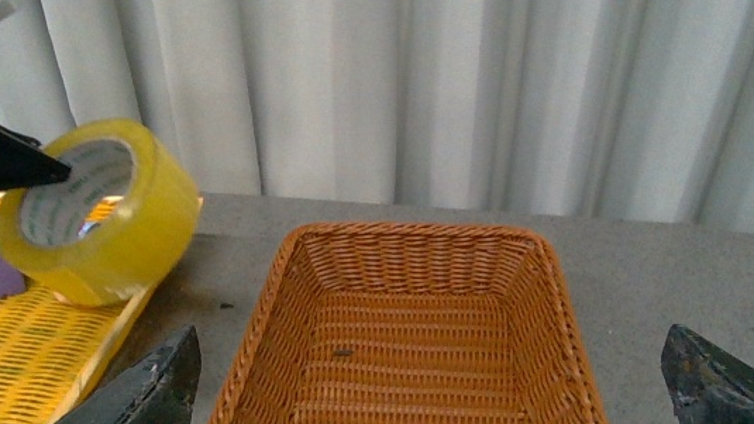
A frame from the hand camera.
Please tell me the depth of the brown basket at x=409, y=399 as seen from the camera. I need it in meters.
Roughly 0.425 meters.

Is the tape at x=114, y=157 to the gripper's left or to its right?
Left.

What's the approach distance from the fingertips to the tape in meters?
Roughly 0.341 meters.

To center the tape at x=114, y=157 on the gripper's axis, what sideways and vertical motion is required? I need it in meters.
Left: 0.221 meters and down: 0.120 meters.

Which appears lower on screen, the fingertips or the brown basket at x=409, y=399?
The brown basket at x=409, y=399.

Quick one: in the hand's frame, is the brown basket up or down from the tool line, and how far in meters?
Down: 0.265 meters.

